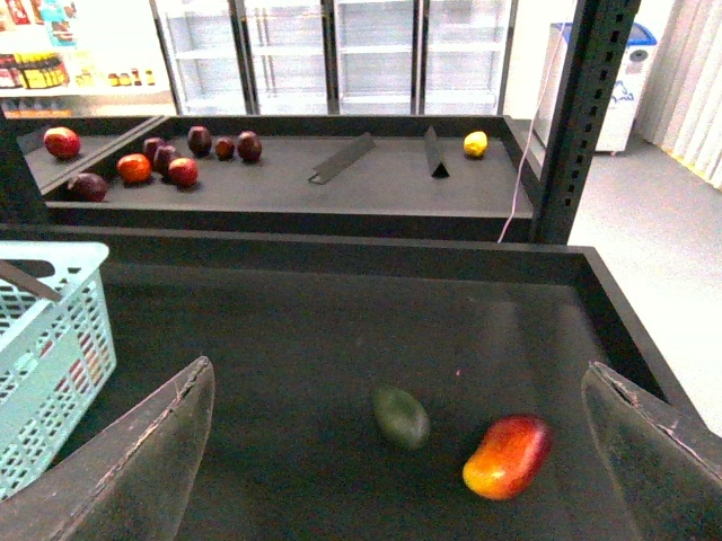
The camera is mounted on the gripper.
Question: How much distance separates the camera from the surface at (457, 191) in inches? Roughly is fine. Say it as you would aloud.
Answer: forty-five inches

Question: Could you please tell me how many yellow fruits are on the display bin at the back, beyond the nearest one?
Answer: One yellow fruit.

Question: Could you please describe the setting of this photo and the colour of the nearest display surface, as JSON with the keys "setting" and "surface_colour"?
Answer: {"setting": "a grocery store or market", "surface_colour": "black"}

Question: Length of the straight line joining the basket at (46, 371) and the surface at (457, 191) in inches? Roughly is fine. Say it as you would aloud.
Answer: thirty-seven inches

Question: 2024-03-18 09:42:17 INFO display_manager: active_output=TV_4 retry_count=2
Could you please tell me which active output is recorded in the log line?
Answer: TV_4

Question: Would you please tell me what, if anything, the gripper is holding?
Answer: The gripper isn't holding anything.

